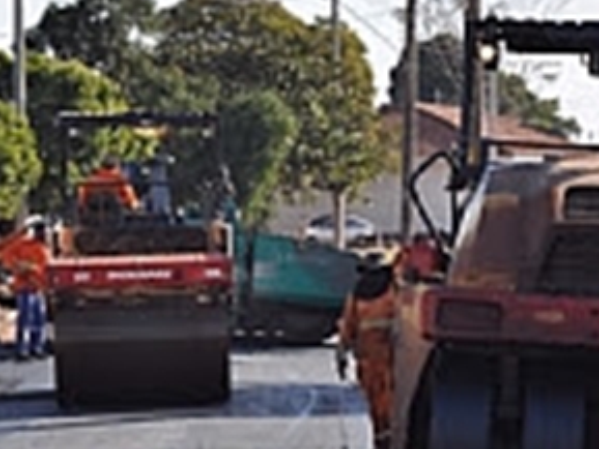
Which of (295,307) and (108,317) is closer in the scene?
(108,317)

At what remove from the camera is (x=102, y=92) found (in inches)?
2607

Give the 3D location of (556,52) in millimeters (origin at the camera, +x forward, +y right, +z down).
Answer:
(16439, 1594, -1067)

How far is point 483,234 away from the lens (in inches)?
577

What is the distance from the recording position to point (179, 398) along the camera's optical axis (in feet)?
83.6

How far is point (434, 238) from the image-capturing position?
1652cm

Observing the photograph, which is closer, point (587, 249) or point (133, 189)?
point (587, 249)

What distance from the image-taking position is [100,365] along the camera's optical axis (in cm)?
2476

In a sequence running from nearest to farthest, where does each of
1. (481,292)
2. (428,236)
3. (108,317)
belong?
(481,292) < (428,236) < (108,317)

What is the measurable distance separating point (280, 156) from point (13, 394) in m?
45.2

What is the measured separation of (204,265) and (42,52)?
53.6 metres

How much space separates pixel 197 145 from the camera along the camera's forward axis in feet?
143

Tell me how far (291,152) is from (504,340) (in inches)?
2404

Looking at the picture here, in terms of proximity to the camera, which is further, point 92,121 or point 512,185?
point 92,121

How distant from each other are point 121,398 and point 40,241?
807 cm

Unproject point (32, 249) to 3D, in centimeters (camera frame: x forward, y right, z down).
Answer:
(3275, -331, 31)

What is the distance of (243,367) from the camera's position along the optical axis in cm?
3147

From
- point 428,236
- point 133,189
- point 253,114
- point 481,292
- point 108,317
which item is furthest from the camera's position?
point 253,114

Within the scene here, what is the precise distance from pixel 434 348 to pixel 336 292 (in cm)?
2134

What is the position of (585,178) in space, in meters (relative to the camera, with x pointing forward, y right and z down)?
(14.84, 1.60, -0.26)

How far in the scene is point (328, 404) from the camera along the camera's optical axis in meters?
25.2

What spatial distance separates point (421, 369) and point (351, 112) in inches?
2519

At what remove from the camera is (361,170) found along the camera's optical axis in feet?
254
